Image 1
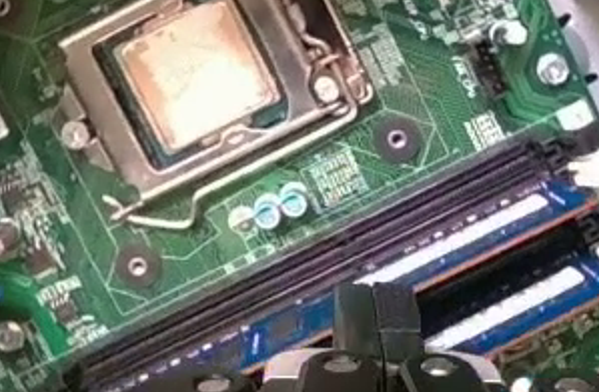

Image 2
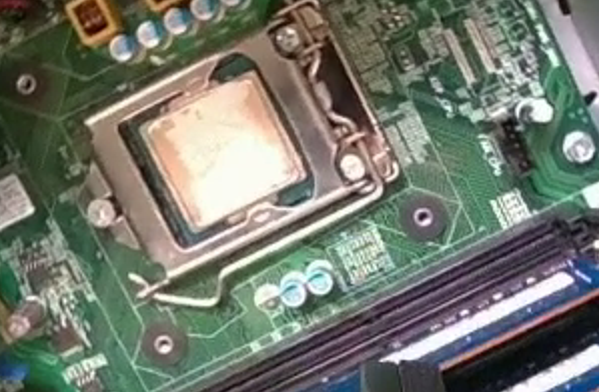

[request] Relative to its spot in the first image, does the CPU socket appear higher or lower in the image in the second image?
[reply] lower
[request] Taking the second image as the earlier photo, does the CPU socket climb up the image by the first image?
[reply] yes
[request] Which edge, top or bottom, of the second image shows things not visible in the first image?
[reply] top
